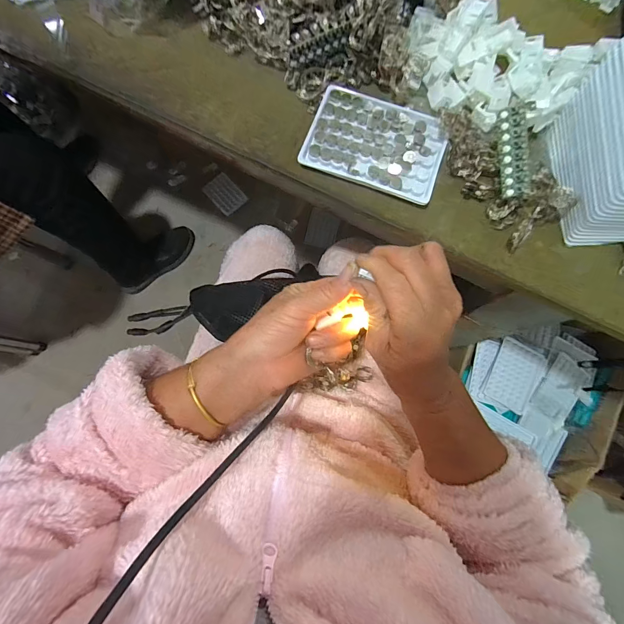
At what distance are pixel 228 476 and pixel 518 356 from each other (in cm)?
66.6

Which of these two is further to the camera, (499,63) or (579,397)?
(579,397)

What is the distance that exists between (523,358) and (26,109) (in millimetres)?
1508

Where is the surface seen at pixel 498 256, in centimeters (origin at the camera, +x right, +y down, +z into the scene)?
(17.7, -5.3, 32.6)

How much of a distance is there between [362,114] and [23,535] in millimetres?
415

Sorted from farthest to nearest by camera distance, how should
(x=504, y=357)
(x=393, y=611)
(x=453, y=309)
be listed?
1. (x=504, y=357)
2. (x=453, y=309)
3. (x=393, y=611)

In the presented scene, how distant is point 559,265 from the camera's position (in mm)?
324

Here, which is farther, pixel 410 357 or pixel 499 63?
pixel 499 63

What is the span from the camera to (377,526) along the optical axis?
0.258 m

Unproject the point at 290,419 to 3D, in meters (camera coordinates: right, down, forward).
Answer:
(-0.023, 0.115, 0.365)

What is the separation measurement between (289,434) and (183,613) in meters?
0.138

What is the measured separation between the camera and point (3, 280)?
104.7 centimetres

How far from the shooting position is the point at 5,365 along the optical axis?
1011 mm

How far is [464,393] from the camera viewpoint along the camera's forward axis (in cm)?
29.5

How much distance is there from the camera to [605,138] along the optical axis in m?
0.279

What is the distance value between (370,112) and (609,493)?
1237 millimetres

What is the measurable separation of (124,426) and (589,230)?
41.7 centimetres

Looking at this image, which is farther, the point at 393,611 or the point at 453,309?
the point at 453,309

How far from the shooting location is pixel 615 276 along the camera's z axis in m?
0.321

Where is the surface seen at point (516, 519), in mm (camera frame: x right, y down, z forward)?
(157, 159, 263)

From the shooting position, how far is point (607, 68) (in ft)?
0.917

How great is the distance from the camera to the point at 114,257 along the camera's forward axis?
3.019ft

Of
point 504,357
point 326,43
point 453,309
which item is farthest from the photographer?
point 504,357
